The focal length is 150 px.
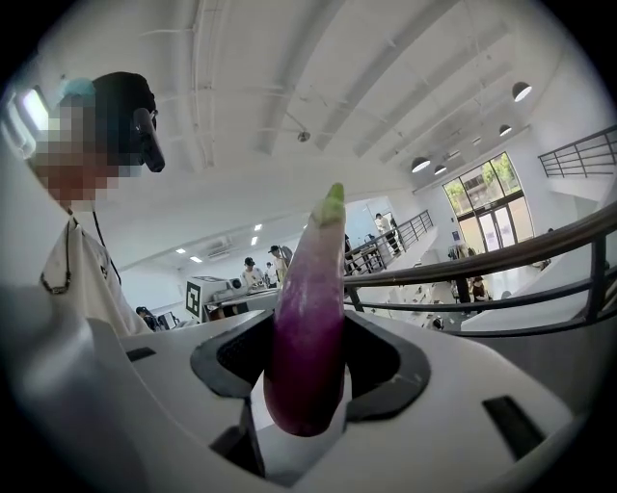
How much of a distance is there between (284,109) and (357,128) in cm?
222.3

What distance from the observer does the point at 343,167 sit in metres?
3.878

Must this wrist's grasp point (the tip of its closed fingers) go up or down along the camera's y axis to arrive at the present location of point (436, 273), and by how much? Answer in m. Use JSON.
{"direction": "down", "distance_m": 0.089}

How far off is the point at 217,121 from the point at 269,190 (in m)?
1.513

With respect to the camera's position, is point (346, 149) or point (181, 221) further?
point (346, 149)

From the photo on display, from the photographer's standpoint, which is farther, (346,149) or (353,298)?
(346,149)

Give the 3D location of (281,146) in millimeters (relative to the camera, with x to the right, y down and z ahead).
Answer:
(-612, -2134, 2870)

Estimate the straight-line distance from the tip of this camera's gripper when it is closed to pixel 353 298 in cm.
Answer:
114.0

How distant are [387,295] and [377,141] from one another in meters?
4.402

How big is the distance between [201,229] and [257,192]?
3.949 feet

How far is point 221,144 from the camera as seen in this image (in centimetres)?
207.4

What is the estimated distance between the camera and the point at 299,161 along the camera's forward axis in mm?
3222

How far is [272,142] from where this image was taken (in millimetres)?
2497

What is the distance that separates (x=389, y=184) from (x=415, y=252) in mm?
2651

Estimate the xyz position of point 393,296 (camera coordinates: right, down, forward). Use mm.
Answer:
(2303, 1459, 3547)

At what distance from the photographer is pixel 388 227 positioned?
17.040ft

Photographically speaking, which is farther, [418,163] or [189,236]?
[418,163]

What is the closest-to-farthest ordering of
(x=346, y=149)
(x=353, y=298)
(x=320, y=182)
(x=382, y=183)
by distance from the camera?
(x=353, y=298) → (x=320, y=182) → (x=346, y=149) → (x=382, y=183)

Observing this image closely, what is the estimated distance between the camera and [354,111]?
2.517m

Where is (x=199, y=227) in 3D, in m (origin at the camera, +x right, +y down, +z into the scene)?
(-1.791, -0.247, 2.033)

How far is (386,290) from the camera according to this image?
3.606m

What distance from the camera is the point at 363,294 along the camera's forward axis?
10.818 feet

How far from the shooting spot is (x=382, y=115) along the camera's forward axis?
278.3cm

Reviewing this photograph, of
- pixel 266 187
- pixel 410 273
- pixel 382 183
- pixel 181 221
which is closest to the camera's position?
pixel 410 273

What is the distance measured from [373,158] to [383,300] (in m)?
4.656

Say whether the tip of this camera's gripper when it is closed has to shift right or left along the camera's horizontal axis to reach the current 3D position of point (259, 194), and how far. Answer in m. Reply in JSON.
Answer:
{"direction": "left", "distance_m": 0.933}

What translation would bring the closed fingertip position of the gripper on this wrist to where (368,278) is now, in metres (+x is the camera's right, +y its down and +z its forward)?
(0.401, 0.187, 0.813)
